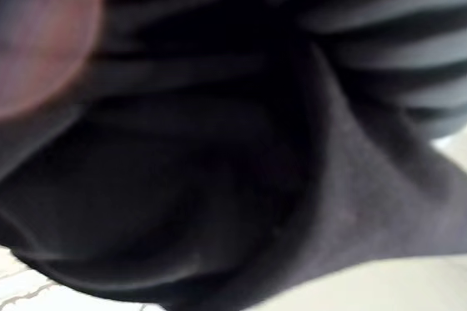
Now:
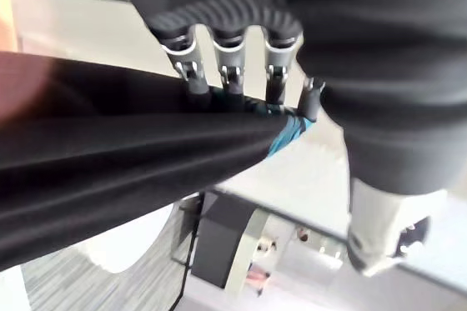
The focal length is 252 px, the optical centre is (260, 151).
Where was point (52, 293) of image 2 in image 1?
out of view
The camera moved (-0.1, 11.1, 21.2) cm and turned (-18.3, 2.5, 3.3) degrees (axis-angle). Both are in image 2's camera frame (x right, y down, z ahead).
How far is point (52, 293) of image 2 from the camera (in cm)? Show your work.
Same point in image 1: out of view, so can't triangulate
Depth by eye ≈ 118.6 cm
